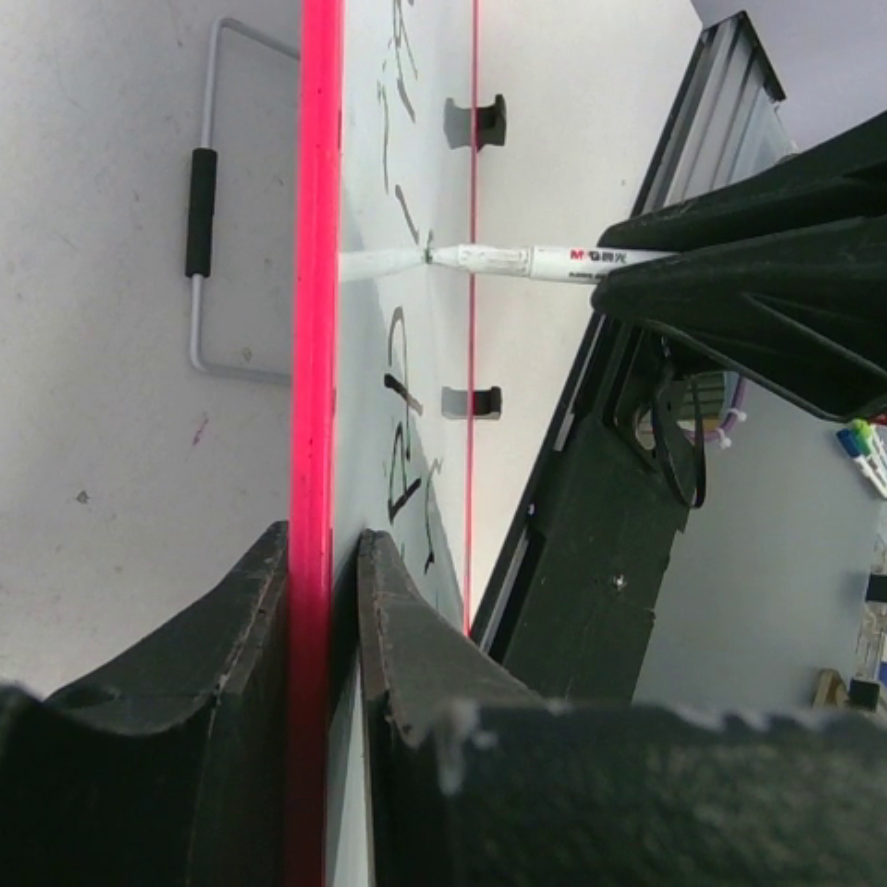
Operator: In a per-half count of items, which half's total, right or left, does the black grip not add to?
Options: left | right
Robot: right
Operator: In the camera image, with column numbers increasing leftward, does the black grip have a larger or smaller column number than the gripper?
Options: larger | smaller
Robot: larger
